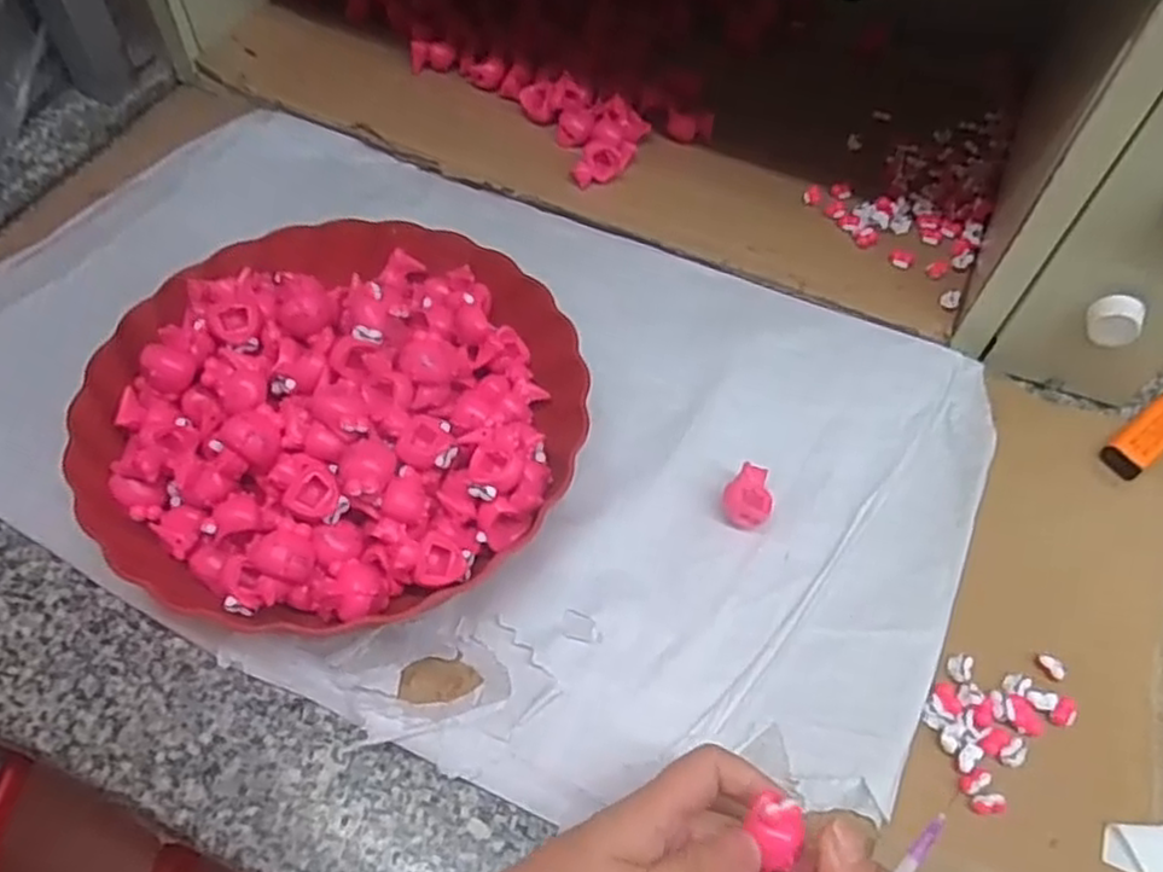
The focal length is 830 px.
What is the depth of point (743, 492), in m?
0.424
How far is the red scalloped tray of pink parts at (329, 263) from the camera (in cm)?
42.6
